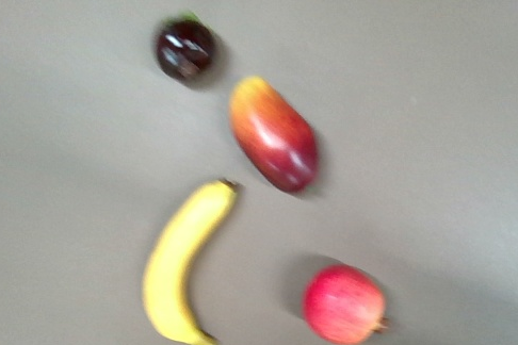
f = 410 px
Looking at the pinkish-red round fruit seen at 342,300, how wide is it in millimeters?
~76 millimetres.
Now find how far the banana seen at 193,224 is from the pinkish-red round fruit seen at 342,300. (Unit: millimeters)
~168 millimetres.
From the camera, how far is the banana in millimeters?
~423 millimetres.
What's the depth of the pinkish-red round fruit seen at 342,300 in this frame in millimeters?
~385 millimetres.
